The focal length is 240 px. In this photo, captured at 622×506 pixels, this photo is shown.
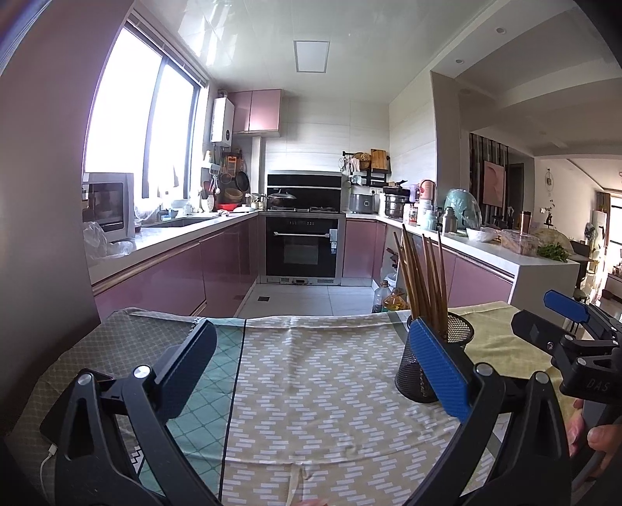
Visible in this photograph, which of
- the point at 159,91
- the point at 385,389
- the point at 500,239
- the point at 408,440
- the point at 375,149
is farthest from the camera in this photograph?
the point at 375,149

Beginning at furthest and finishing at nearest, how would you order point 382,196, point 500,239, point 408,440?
point 382,196 → point 500,239 → point 408,440

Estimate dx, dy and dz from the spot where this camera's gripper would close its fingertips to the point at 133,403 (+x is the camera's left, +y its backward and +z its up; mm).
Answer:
(53, 85, -10)

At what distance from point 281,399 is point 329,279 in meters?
2.356

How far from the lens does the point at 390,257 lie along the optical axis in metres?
2.127

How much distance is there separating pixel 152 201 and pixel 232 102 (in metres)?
1.838

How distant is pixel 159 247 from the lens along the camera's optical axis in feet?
2.339

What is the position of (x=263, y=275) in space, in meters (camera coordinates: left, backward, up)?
(0.532, -2.558, -0.255)

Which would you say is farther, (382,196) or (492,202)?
(492,202)

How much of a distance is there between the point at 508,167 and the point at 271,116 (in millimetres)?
3979

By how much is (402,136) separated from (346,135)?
730 millimetres

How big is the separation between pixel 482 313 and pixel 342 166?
267.0cm

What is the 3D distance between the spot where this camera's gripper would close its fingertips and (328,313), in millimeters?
1926

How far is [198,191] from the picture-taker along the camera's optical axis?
2.130 meters

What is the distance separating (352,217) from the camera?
2.425 meters

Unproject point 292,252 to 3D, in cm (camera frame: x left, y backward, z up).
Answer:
(21.0, -252.1, 0.2)

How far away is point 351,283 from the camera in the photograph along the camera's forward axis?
261.4 cm

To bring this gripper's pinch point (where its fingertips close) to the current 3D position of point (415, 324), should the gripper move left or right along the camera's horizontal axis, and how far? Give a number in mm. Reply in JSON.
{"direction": "right", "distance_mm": 50}

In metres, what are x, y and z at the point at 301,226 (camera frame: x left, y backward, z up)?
(0.117, -2.457, 0.266)

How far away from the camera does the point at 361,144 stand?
2795 mm

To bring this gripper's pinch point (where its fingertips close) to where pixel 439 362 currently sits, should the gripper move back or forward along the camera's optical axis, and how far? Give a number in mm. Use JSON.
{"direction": "back", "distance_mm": 52}

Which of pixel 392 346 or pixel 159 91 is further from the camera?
pixel 159 91

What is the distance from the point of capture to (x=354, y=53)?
5.051 ft

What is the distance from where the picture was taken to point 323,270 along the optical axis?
2.576 meters

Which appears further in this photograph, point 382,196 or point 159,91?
point 382,196

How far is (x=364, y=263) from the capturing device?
8.447ft

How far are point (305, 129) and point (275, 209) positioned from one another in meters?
1.125
